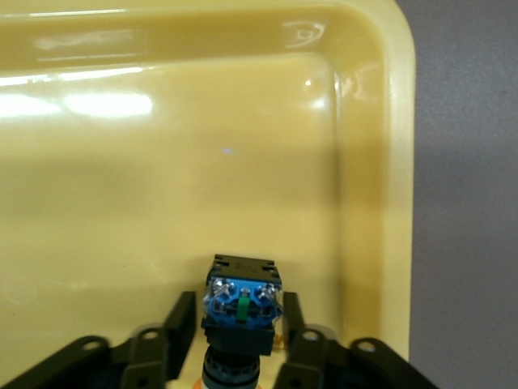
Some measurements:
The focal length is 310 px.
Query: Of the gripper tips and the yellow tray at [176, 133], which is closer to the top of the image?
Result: The yellow tray at [176, 133]
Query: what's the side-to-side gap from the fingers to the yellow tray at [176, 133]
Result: Left: 3.1 cm
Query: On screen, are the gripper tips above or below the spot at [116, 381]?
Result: Above
